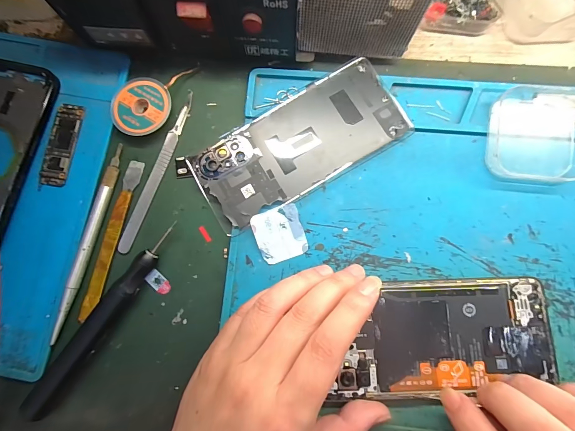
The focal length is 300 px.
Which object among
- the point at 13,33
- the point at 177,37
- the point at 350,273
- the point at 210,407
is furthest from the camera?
the point at 13,33

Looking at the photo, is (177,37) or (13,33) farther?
(13,33)

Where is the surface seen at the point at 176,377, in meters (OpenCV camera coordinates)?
(-0.075, 0.110, 0.203)

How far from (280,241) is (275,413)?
4.00 inches

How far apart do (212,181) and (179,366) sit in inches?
5.10

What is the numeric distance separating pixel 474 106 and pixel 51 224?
31.8cm

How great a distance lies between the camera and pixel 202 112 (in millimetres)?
235

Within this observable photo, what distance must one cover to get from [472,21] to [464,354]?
24.3cm

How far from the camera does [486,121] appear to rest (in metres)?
0.219

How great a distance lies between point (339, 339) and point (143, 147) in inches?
7.48

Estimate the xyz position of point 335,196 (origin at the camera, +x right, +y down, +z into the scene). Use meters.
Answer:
(0.034, -0.014, 0.220)

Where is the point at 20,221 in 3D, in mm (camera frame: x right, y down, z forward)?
(-192, 5, 215)

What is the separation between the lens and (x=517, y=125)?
22.3 cm

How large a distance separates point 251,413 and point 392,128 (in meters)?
0.199

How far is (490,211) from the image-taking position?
0.216 m

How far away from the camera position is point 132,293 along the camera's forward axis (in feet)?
0.654

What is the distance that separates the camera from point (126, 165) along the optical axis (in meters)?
0.224

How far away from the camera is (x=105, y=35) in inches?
8.09

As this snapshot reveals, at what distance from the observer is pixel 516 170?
0.718ft

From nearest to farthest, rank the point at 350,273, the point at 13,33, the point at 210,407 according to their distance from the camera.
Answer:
1. the point at 210,407
2. the point at 350,273
3. the point at 13,33

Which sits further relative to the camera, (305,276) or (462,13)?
(462,13)

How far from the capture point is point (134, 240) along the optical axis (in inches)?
8.50

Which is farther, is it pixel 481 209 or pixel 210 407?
pixel 481 209
